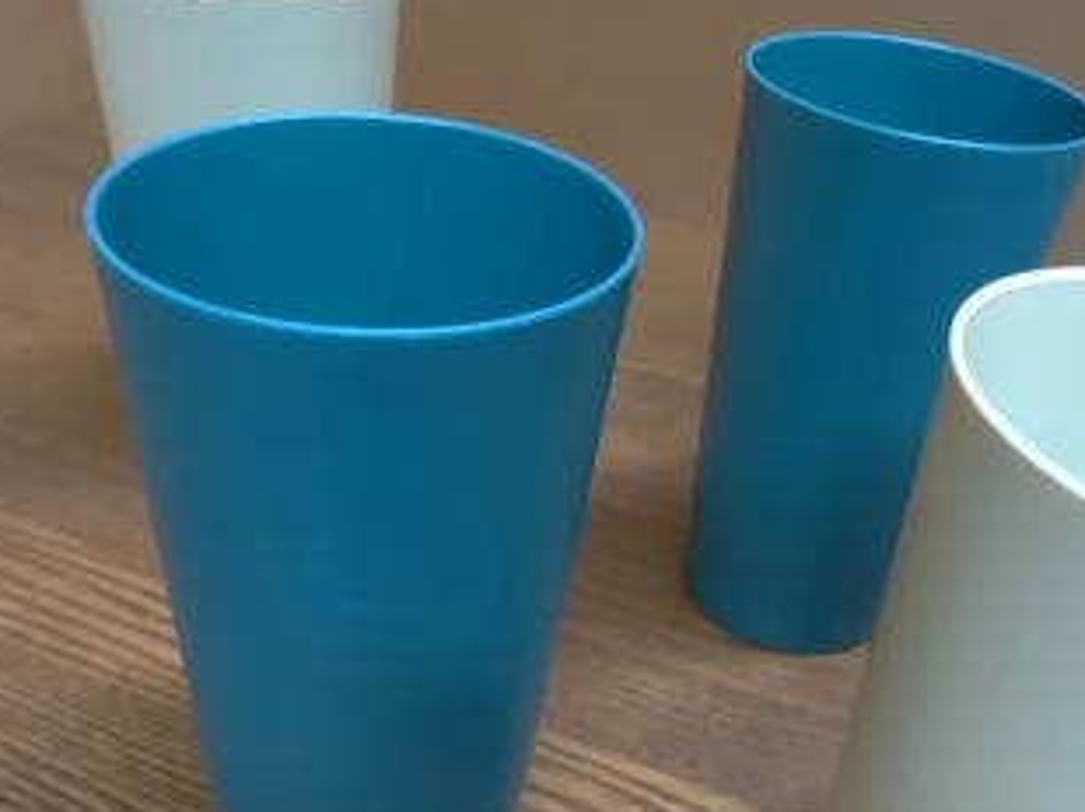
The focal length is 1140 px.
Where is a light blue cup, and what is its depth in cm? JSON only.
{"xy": [369, 264], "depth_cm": 23.6}
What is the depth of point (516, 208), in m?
0.222
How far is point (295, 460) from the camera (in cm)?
16.6
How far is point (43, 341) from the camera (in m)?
0.454
